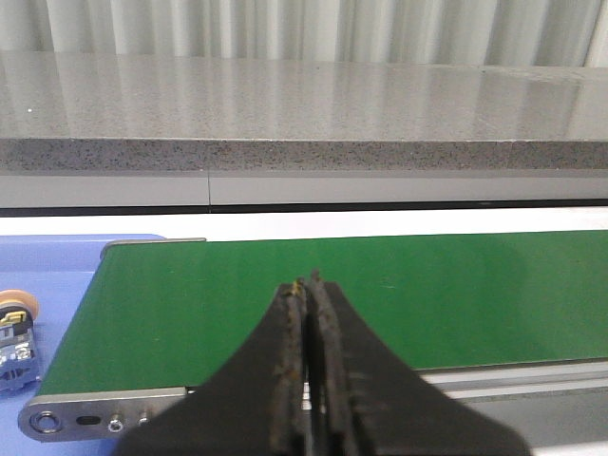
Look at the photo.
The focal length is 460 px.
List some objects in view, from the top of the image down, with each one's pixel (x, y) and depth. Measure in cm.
blue tray: [58, 270]; 44.1 cm
orange ring: [8, 297]; 35.3 cm
green metal panel: [152, 314]; 29.4 cm

